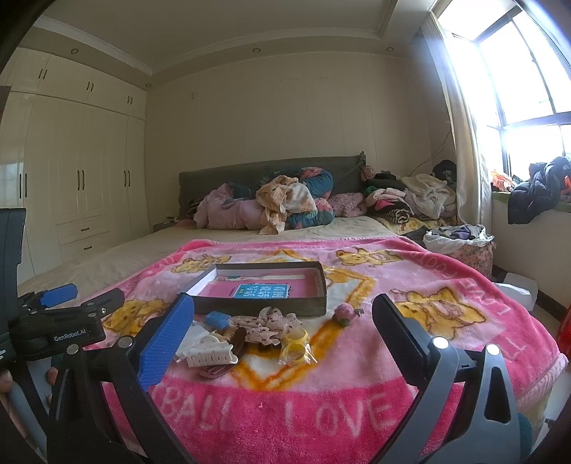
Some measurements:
farther from lens, the dotted scrunchie at (268, 327) or the shallow dark box at (263, 303): shallow dark box
farther from lens, the small blue box at (218, 319) or the bag at (296, 346): small blue box
farther from lens, the point at (346, 59) or the strawberry clip at (344, 314): point at (346, 59)
farther from lens, the point at (337, 99) or the point at (153, 177): point at (153, 177)
farther from lens, the point at (418, 309) or the point at (127, 125): point at (127, 125)
farther from lens, the point at (338, 334) or the point at (185, 96): point at (185, 96)
